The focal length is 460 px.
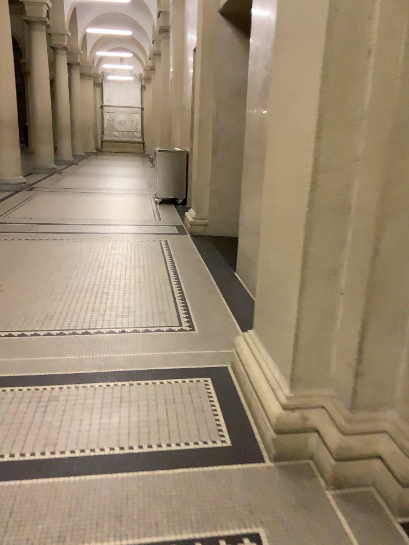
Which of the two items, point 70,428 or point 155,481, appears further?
point 70,428

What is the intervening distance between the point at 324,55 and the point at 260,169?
237 centimetres

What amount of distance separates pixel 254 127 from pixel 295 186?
2214mm

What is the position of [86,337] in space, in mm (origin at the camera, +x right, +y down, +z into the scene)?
(-770, 420, 3004)

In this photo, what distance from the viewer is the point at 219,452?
1953mm

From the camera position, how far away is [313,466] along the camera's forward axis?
188cm

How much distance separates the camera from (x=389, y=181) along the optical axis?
154 centimetres

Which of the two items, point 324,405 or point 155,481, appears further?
point 324,405

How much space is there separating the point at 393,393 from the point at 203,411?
2.94 ft

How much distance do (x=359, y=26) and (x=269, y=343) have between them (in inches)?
53.6

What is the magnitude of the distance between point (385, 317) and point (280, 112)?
1006 mm

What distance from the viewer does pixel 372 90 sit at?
1.58 m

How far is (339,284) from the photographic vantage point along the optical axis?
182cm

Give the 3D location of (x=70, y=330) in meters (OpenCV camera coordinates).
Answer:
(-0.90, 0.39, 3.10)

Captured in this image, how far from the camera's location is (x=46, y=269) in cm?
438

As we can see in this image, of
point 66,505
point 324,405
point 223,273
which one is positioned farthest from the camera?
point 223,273

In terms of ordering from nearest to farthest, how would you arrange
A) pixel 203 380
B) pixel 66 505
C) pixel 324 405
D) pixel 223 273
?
pixel 66 505, pixel 324 405, pixel 203 380, pixel 223 273

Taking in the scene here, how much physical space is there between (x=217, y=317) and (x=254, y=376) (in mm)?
1103

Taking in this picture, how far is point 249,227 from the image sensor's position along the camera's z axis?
4.17m

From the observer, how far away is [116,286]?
3955 millimetres

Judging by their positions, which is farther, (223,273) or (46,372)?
(223,273)

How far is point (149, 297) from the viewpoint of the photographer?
373 centimetres

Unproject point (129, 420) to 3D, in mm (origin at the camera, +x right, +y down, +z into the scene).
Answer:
(-347, 684, 2150)
